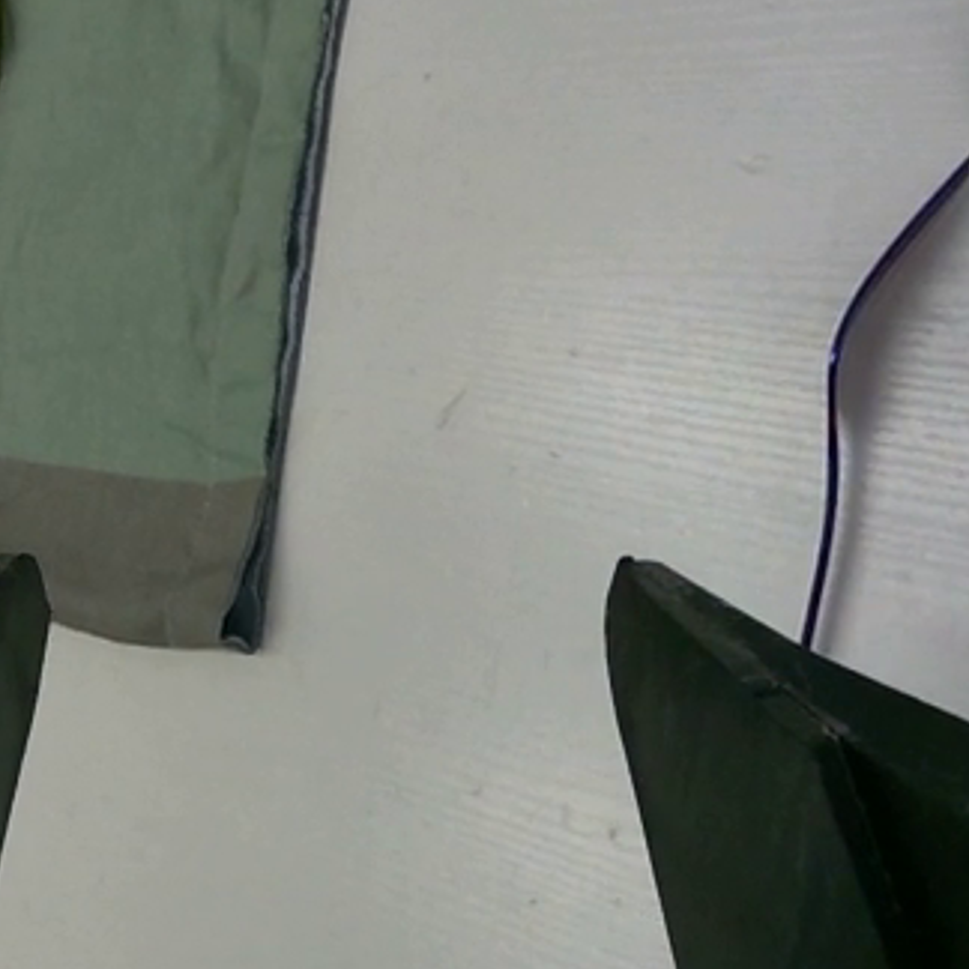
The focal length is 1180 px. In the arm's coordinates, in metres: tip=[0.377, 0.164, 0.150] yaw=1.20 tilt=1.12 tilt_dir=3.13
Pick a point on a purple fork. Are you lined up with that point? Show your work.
Purple fork: pixel (835, 429)
Going straight down, the gripper lands at: (718, 580)
Error right in the picture: about 0.029 m
Error up in the picture: about 0.031 m
Picture right, in the arm's axes = (cos(yaw), sin(yaw)) = (cos(1.20), sin(1.20)) = (0.362, 0.932)
Picture up, in the arm's axes = (-sin(yaw), cos(yaw)) = (-0.932, 0.362)
Move = error right * picture right + error up * picture up = 0.029 * (0.362, 0.932) + 0.031 * (-0.932, 0.362) = (-0.018, 0.038) m
Goal = tip + move = (0.377, 0.164) + (-0.018, 0.038) = (0.359, 0.202) m
Distance to move = sqrt((-0.018)^2 + 0.038^2) = 0.042 m
Lined up (within 0.02 m)? 0.042 >= 0.02, so no
